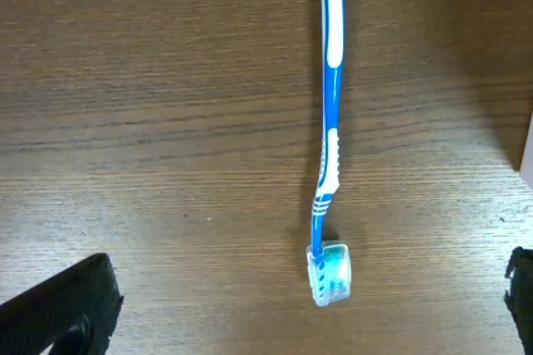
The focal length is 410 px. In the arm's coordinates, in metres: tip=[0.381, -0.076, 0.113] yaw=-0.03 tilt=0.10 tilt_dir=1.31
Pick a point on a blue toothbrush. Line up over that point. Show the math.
Blue toothbrush: at (326, 254)
Spot straight below the gripper: (311, 111)
Gap right in the picture ≈ 0.009 m
Gap up in the picture ≈ -0.084 m
Picture right, in the arm's axes = (cos(yaw), sin(yaw)) = (cos(-0.03), sin(-0.03)) = (1.000, -0.030)
Picture up, in the arm's axes = (-sin(yaw), cos(yaw)) = (0.030, 1.000)
Move = gap right × picture right + gap up × picture up = 0.009 × (1.000, -0.030) + (-0.084) × (0.030, 1.000) = (0.006, -0.084) m
New position = tip + move = (0.381, -0.076) + (0.006, -0.084) = (0.387, -0.160) m
Distance to move = √(0.006² + (-0.084)²) = 0.084 m
Lined up to begin with (within 0.02 m)? 0.084 ≥ 0.02, so no
